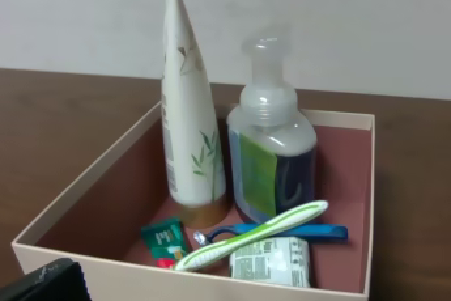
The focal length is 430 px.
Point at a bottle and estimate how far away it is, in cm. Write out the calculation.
Location: (271, 130)
Edges: (263, 37), (279, 213)
Apparent size = √((279 - 263)² + (213 - 37)²) = 177 px
Actual size ≈ 12.7 cm
Distance from the camera = focal length × actual size / apparent size = 430 × 12.7 / 177 = 30.9 cm
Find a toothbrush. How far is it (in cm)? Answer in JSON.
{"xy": [303, 212], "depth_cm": 30.6}
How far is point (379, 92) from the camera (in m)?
0.60
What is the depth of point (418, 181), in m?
0.42
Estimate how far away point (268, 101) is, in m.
0.29
